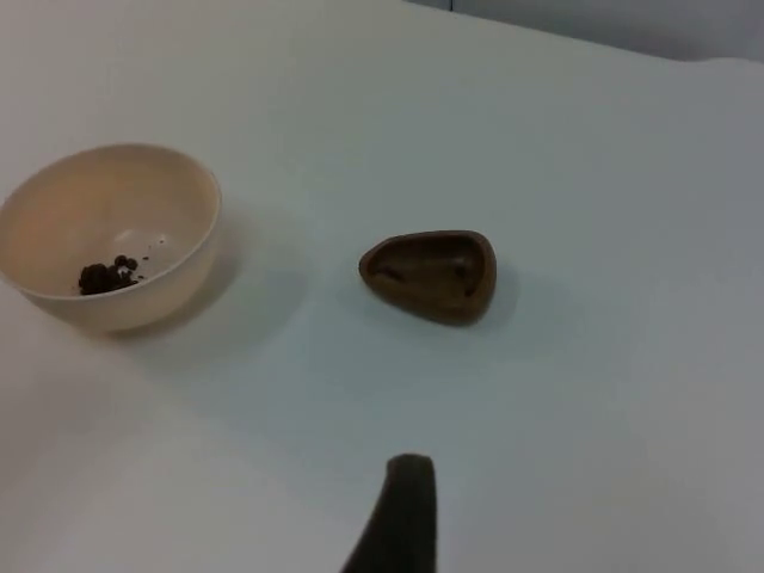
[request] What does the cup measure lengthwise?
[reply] around 9.2cm
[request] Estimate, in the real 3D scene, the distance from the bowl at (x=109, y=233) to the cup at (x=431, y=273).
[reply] around 24.1cm
